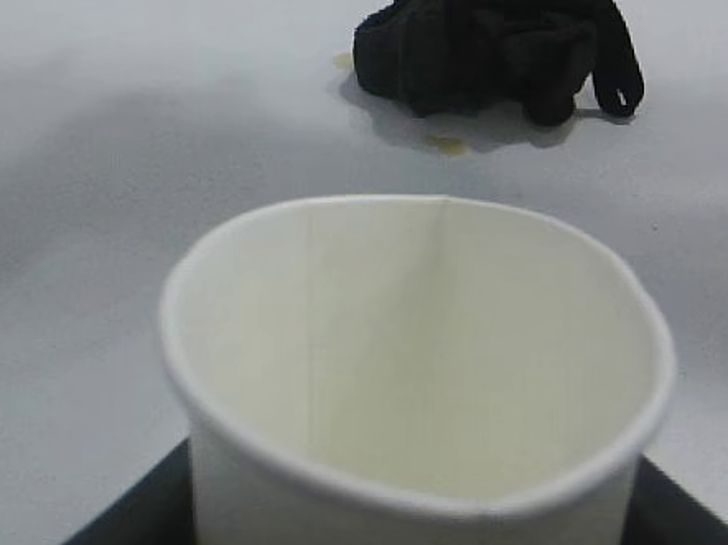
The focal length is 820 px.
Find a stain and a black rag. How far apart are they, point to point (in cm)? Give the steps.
Stain: at (452, 147), depth ≈ 28.2 cm
Black rag: at (499, 25), depth ≈ 27.2 cm
Offset in the image plane ≈ 4.2 cm
Depth offset = 28.2 - 27.2 = 1.0 cm
Distance = √(offset in the image plane² + depth offset²) = √(4.2² + 1.0²) = 4.3 cm
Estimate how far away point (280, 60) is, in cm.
32.1
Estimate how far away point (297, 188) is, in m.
0.263
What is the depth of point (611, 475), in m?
0.099
